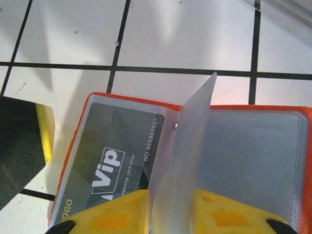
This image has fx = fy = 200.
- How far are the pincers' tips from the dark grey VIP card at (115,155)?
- 5.0 cm from the fingertips.
